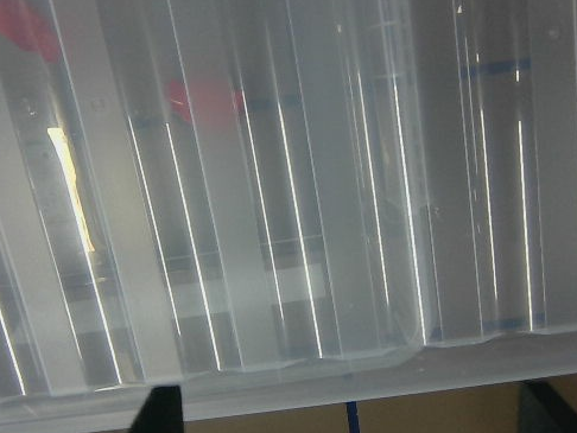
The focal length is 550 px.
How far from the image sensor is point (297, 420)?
0.558 metres

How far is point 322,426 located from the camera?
21.99 inches

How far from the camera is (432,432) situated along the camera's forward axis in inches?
21.96

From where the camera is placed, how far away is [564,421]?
12.2cm

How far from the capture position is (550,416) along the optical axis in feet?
0.412

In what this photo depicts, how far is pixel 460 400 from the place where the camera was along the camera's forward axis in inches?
21.58
